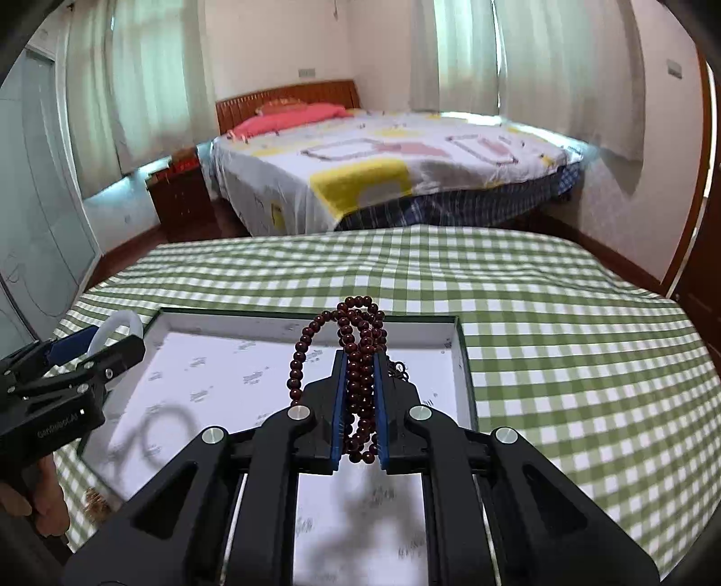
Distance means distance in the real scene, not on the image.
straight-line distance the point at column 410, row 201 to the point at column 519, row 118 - 49.5 in
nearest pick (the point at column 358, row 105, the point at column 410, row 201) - the point at column 410, row 201
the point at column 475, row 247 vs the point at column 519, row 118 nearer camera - the point at column 475, row 247
